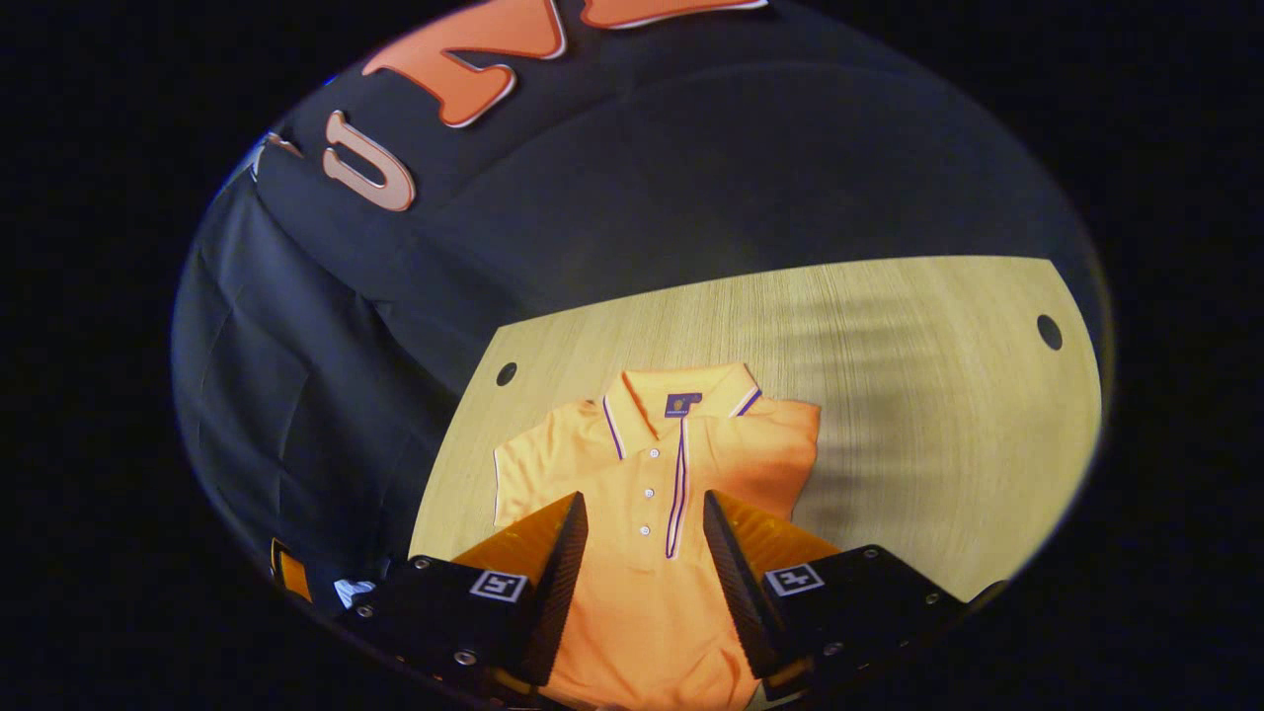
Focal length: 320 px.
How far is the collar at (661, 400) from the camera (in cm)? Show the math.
Actual size: about 15.2 cm
Edges: (607, 420), (747, 370)
Apparent size = sqrt((747 - 607)^2 + (420 - 370)^2) = 149 px
Distance from the camera = focal length * actual size / apparent size = 320 * 15.2 / 149 = 32.6 cm
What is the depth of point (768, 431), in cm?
23.7
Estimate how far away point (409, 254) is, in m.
0.478
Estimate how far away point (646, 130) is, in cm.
21.8
